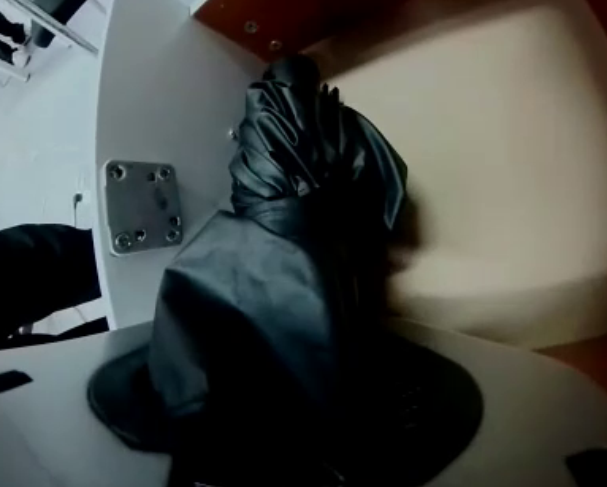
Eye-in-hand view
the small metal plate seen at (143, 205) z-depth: 9.2 centimeters
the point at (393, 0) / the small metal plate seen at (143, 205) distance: 21.5 centimeters
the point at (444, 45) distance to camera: 11.3 centimeters
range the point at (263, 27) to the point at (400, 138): 13.2 centimeters
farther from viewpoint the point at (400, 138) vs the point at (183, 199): The point at (400, 138)
